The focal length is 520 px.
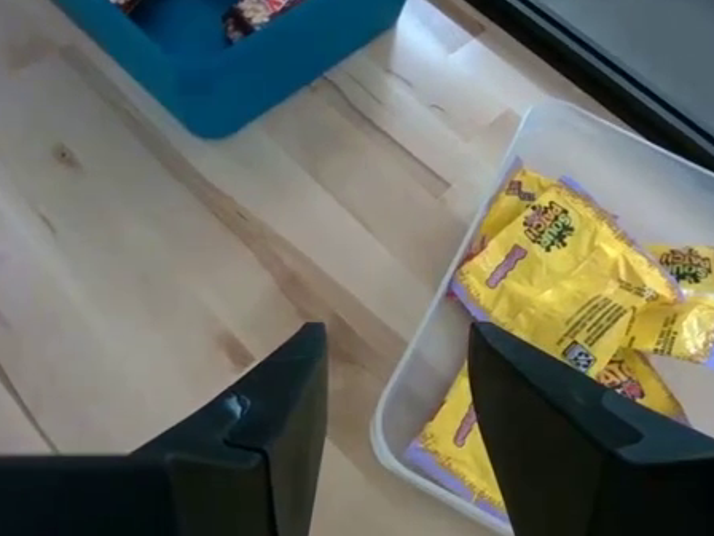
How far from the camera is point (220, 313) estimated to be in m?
0.252

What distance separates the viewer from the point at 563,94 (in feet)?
1.107

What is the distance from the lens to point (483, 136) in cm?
31.6

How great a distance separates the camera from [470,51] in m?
0.345

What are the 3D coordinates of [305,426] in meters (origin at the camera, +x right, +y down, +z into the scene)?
(-0.008, 0.023, 0.076)

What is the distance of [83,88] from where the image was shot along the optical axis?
0.976 feet

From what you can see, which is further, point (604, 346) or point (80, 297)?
point (80, 297)

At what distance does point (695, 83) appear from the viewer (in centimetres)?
162.5

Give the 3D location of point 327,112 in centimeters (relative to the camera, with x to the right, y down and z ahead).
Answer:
(-1.8, -9.3, 31.0)

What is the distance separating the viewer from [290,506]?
7.0 centimetres

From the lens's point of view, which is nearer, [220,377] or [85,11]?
[220,377]

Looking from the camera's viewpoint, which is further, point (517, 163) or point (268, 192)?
point (268, 192)

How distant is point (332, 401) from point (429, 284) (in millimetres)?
78

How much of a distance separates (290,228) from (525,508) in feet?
0.684

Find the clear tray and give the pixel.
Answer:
(557, 137)

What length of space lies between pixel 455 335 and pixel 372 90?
0.162 metres

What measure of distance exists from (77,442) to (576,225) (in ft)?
0.803

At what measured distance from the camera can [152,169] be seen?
281mm
